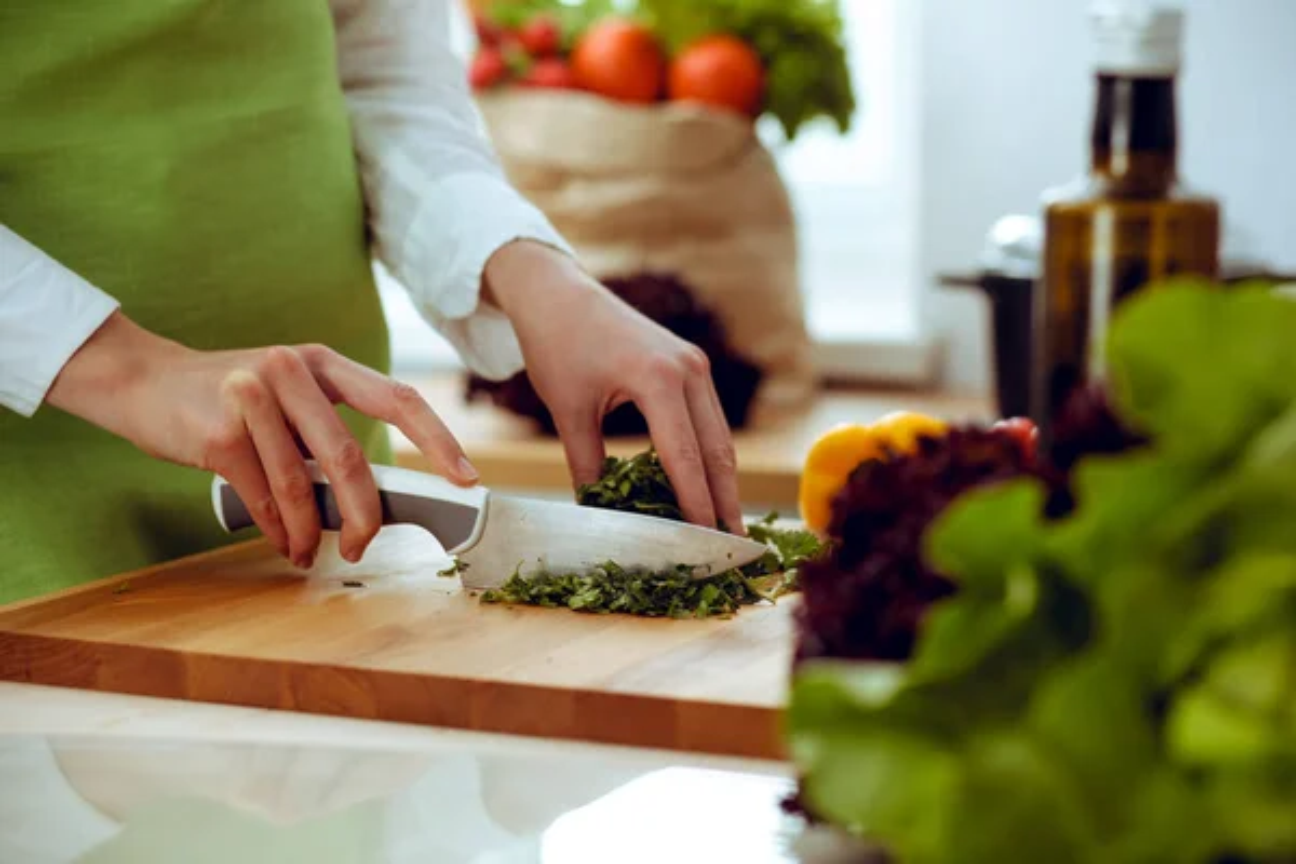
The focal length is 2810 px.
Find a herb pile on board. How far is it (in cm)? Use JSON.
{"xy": [664, 586], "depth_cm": 135.3}
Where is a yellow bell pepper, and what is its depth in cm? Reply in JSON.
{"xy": [852, 454], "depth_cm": 144.5}
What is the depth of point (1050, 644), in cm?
86.5
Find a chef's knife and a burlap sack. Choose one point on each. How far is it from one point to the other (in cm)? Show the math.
Chef's knife: pixel (519, 530), depth ≈ 138.6 cm
Burlap sack: pixel (670, 212), depth ≈ 237.1 cm
Offset in the image plane ≈ 24.8 cm
Depth offset = 237.1 − 138.6 = 98.5 cm
Distance = √(offset in the image plane² + depth offset²) = √(24.8² + 98.5²) = 101.6 cm
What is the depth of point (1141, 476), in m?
0.85
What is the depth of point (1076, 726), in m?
0.84
